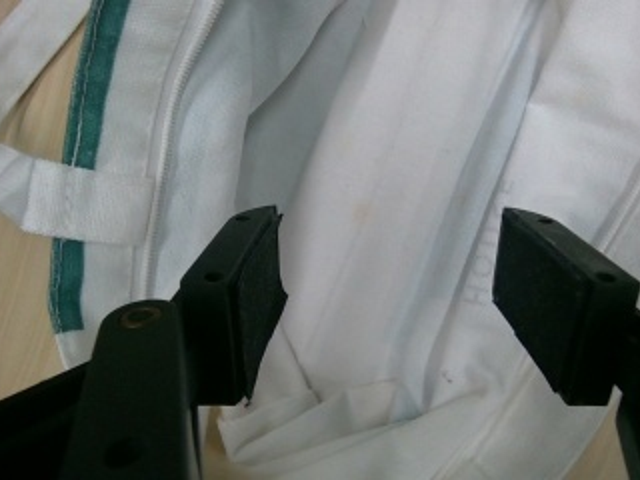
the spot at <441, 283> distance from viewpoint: 7.3 inches
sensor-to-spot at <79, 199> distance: 5.9 inches
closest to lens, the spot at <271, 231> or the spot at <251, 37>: the spot at <271, 231>
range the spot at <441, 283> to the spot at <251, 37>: 5.0 inches
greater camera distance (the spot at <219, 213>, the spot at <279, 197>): the spot at <279, 197>
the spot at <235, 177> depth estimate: 6.8 inches
